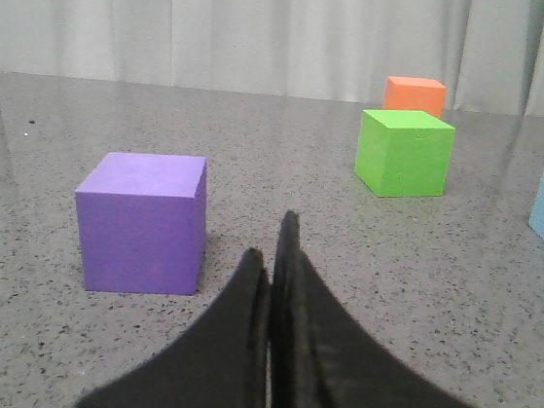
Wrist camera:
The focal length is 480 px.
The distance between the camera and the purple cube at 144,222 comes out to 9.7 inches.
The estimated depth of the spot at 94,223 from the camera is 9.7 inches.
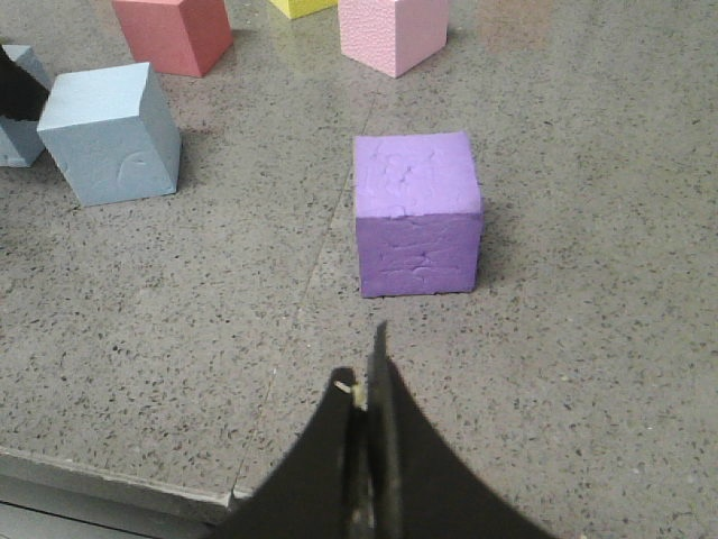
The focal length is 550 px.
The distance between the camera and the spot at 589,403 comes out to 9.6 inches.
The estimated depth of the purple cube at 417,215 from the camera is 9.7 inches.
